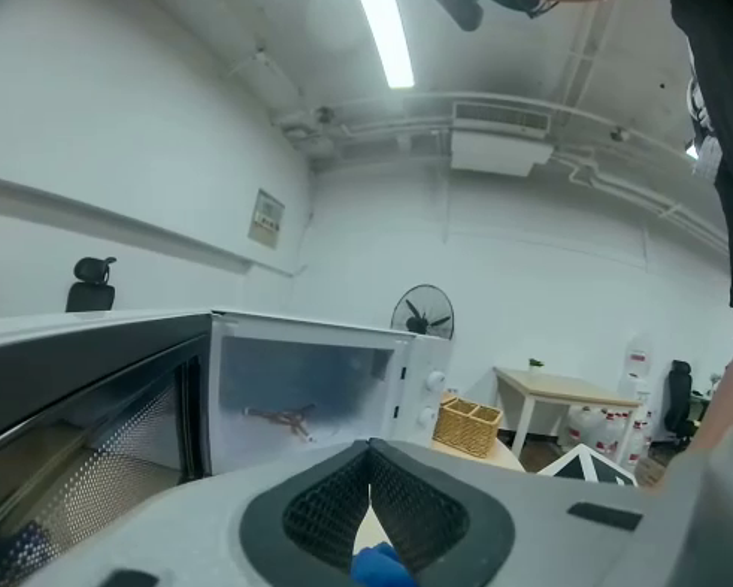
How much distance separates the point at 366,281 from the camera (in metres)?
2.597

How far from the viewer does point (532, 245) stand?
214.0cm

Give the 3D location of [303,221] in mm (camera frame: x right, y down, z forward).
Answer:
(-830, -977, 2964)

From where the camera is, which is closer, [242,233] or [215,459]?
[215,459]

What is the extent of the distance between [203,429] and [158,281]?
1912mm

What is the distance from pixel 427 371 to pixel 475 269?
2.194 metres

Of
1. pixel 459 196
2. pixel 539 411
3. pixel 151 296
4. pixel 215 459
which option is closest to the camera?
pixel 215 459

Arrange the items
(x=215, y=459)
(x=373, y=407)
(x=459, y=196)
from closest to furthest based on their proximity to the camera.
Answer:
(x=215, y=459) < (x=373, y=407) < (x=459, y=196)

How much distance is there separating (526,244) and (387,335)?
252.2 cm

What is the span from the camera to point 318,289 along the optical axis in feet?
9.045

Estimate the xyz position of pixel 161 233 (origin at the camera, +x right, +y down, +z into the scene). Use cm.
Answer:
(-157.6, -52.5, 140.1)

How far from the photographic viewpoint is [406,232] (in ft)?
8.406

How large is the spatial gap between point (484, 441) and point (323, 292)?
97.74 inches

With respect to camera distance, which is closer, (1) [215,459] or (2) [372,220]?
(1) [215,459]

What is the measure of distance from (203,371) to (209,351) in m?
0.026

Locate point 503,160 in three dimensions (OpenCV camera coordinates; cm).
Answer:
(139.7, -141.0, 202.2)

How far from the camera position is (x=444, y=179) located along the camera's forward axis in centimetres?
252.6

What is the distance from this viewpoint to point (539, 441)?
1.753m

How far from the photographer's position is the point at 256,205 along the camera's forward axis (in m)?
2.185

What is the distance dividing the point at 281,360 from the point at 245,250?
6.665ft

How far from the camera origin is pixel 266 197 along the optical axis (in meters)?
2.309

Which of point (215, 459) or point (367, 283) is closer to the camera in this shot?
point (215, 459)

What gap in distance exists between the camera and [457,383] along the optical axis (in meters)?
2.135
